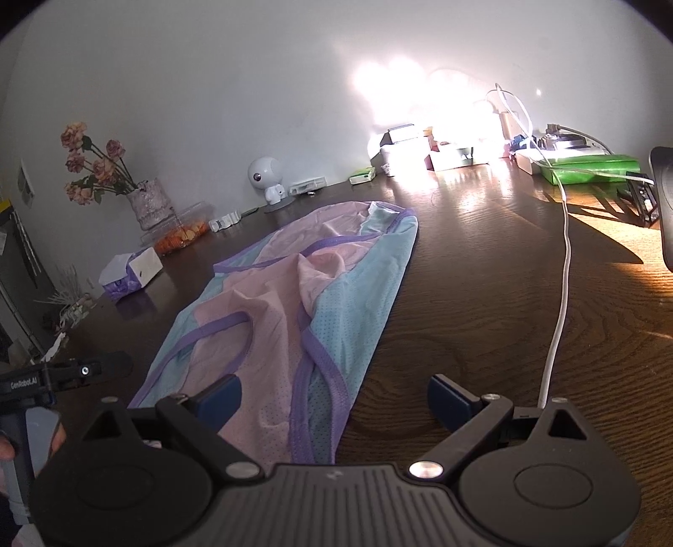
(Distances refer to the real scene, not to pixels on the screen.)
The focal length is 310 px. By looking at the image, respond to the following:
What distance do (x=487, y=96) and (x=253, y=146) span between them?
56.7 centimetres

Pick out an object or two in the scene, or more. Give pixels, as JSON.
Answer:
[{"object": "white cable", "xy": [563, 304]}, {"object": "green folder", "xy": [591, 165]}]

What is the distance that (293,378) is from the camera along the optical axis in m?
0.195

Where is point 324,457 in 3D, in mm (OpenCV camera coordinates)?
(-5, 75, 143)

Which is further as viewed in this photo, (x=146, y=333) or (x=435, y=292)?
(x=146, y=333)

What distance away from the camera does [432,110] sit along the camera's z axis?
523mm

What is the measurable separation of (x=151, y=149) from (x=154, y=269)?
0.486 metres

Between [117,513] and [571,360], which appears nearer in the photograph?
[117,513]

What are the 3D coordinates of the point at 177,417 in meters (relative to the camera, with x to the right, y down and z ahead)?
(-0.043, 0.030, 0.074)

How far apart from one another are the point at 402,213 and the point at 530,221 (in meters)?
0.152

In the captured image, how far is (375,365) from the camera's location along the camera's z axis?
183 mm

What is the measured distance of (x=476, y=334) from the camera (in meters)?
0.171

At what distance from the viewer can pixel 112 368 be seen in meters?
0.185

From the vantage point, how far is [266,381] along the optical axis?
19.8cm

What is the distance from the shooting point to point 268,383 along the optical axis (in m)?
0.194

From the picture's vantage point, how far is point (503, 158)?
0.466 m

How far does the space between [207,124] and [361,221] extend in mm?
614

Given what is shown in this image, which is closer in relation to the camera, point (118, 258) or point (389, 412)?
point (389, 412)
